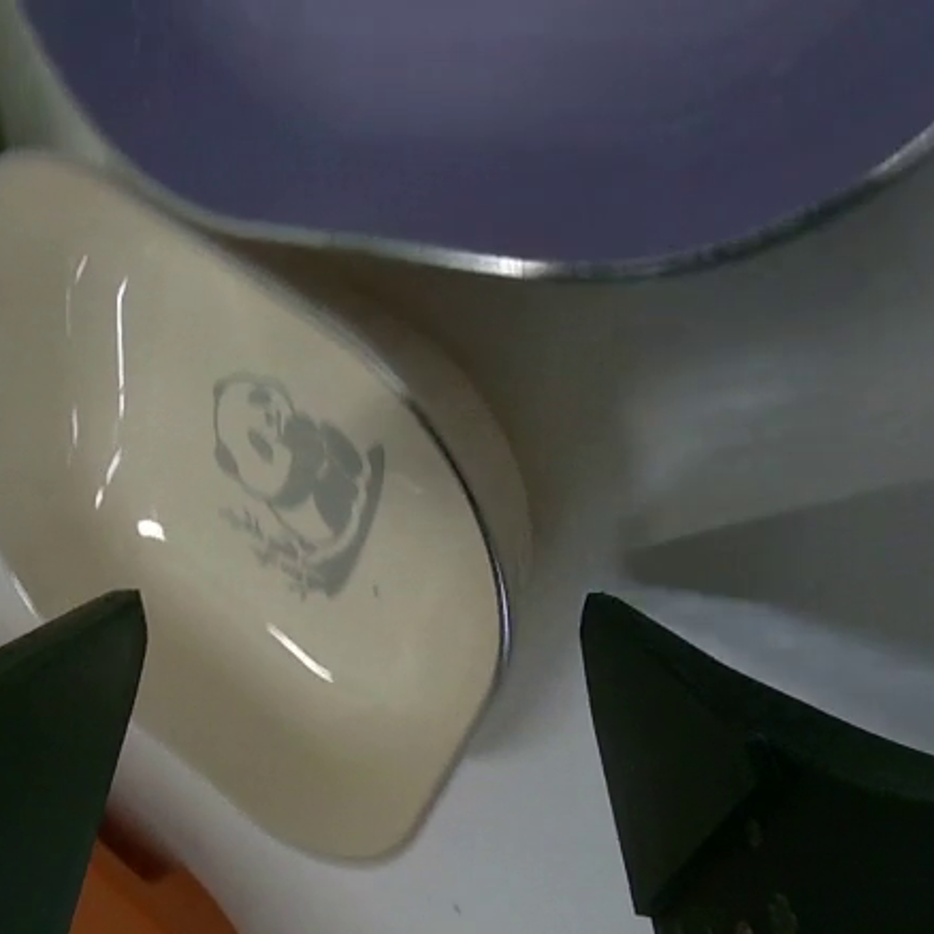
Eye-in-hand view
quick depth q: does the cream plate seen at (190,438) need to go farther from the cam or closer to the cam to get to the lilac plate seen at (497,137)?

closer

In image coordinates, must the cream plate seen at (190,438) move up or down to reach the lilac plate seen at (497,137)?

up

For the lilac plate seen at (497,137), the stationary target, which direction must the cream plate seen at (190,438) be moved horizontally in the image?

right

